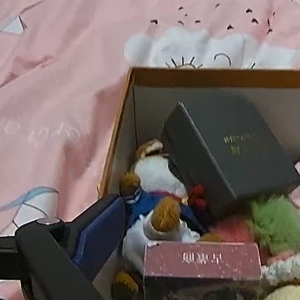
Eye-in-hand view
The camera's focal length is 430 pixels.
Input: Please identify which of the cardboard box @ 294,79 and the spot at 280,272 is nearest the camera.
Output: That would be the spot at 280,272.
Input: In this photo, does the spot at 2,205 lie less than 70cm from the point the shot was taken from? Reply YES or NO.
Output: YES.
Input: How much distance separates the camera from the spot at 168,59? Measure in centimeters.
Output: Depth: 50cm.
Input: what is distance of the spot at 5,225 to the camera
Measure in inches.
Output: The depth is 12in.
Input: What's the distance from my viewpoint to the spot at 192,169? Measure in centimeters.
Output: 26cm from the camera.
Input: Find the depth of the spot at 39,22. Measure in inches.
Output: About 24in.
